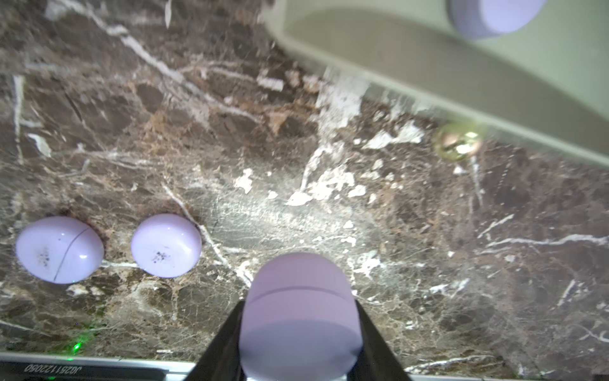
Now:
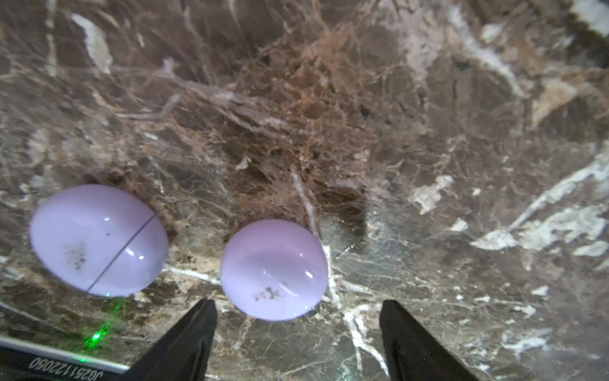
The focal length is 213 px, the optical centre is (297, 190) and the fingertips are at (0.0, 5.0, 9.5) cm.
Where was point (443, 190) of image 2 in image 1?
[250, 176]
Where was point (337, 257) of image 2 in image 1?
[211, 231]
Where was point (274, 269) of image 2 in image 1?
[158, 240]
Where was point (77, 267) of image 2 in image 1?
[45, 265]
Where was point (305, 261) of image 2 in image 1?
[179, 231]
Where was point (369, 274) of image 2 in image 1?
[237, 238]
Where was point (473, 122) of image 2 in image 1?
[244, 139]
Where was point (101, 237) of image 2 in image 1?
[55, 243]
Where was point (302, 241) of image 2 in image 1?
[177, 222]
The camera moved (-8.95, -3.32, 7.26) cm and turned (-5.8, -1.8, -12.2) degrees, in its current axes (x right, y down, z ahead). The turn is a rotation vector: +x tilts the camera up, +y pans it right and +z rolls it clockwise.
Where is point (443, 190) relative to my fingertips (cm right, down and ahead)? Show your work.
Match in image 1: (250, 176)
Lens distortion: small
Corrected for the turn = (250, 176) rotated by (5.8, 1.8, 12.2) degrees = (263, 145)
Shift in x = 263 - 443 = -180 px
Pixels from centre = 263 - 297 = -34 px
Depth = (focal length * move right - pixels from centre * move ahead) / shift = (213 * (-8.95) - (-34) * 7.26) / (-180) = (-1906.35 - (-246.84)) / (-180) = -1659.51 / (-180) = 9.2 cm
Right of the camera = (x - centre x) * depth / focal length = (443 - 297) * 9.2 / 213 = 6.3 cm
Down from the camera = (y - centre y) * depth / focal length = (190 - 190) * 9.2 / 213 = 0.0 cm
Offset = (right, down, depth) - fingertips = (6.3, 0.0, 9.2) - (0.0, 5.0, 9.5) = (6.3, -5.0, -0.3) cm
Between the fingers? no
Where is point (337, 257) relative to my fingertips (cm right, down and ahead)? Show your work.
Match in image 1: (211, 231)
Lens distortion: small
Corrected for the turn = (211, 231) rotated by (5.8, 1.8, 12.2) degrees = (215, 191)
Shift in x = 215 - 337 = -122 px
Pixels from centre = 215 - 297 = -82 px
Depth = (focal length * move right - pixels from centre * move ahead) / shift = (213 * (-8.95) - (-82) * 7.26) / (-122) = (-1906.35 - (-595.32)) / (-122) = -1311.03 / (-122) = 10.7 cm
Right of the camera ~ 2.0 cm
Down from the camera ~ 3.2 cm
Offset = (right, down, depth) - fingertips = (2.0, 3.2, 10.7) - (0.0, 5.0, 9.5) = (2.0, -1.8, 1.2) cm
Between the fingers? no
